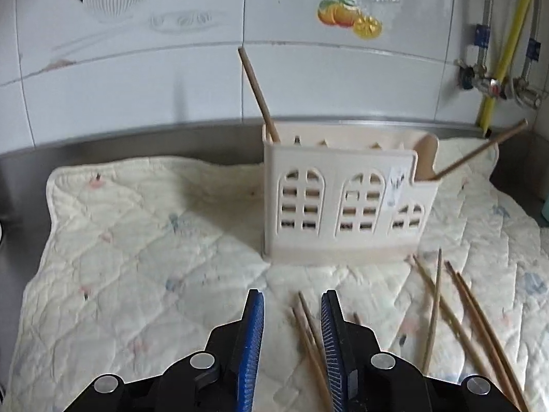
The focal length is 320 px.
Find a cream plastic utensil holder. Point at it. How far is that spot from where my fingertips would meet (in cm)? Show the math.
Where the fingertips would meet: pixel (291, 302), depth ≈ 13.1 cm
Cream plastic utensil holder: pixel (345, 198), depth ≈ 31.6 cm
Ahead = object depth - fingertip depth = 31.6 - 13.1 = 18.5 cm
Right of the fingertips ≈ 5.3 cm
Down from the fingertips ≈ -5.5 cm
Distance = √(ahead² + right² + down²) = √(18.5² + 5.3² + (-5.5)²) = 20.0 cm
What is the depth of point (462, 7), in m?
0.39
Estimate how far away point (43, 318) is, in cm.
25.3
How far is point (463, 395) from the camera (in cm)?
6.0
